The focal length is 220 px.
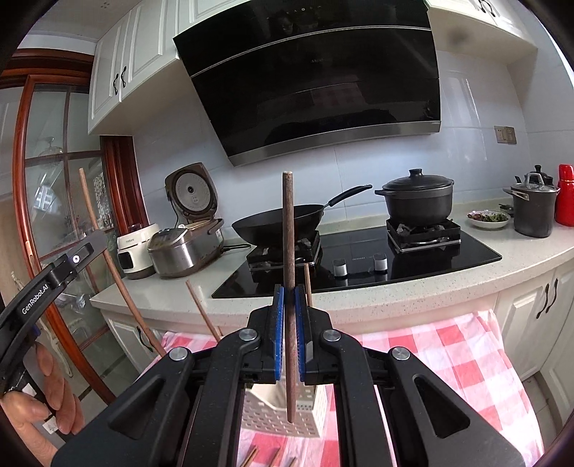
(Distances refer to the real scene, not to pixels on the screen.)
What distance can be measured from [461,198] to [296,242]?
82.8cm

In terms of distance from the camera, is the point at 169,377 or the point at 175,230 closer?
the point at 169,377

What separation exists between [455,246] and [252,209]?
33.84 inches

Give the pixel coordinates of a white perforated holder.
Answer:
(287, 413)

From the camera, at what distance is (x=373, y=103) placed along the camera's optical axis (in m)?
0.651

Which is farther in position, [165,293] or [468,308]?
[165,293]

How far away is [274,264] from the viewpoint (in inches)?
26.53

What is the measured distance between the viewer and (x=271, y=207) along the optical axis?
101.7 centimetres

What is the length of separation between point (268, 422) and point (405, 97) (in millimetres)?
969

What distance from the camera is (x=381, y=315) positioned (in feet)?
1.298

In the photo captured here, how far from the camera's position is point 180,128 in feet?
3.232

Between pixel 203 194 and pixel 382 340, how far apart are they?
0.914 meters

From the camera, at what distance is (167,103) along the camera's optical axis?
2.882 ft

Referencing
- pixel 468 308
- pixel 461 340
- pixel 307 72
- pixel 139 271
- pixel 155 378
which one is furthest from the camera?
pixel 139 271

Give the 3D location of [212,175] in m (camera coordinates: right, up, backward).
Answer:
(-0.378, 0.309, -1.031)

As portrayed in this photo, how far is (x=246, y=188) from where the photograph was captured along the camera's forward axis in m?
1.014

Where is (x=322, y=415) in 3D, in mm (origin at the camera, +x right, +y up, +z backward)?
(51, -263, -246)

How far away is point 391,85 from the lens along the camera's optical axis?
584 mm
